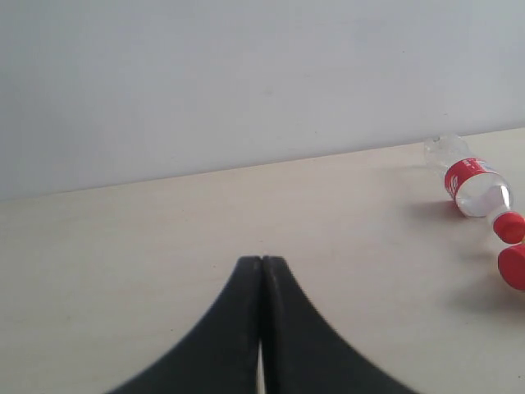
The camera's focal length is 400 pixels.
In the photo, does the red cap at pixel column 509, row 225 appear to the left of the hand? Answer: No.
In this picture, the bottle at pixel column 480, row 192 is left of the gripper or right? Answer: For the bottle at pixel column 480, row 192, it's right.
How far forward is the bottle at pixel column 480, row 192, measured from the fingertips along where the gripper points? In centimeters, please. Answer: I'd say 34.1 centimetres.
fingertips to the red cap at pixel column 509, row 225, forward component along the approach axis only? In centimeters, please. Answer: Close to 25.7 centimetres.
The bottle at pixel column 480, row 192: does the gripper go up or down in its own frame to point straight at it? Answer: In the end effector's frame, the vertical direction toward the bottle at pixel column 480, row 192 is down.
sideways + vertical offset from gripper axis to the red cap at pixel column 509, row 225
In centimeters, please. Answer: You'd move 24.2 centimetres to the right and 11.1 centimetres down.
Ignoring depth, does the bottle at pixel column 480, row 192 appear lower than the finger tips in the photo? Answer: No.
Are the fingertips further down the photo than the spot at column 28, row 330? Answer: No.
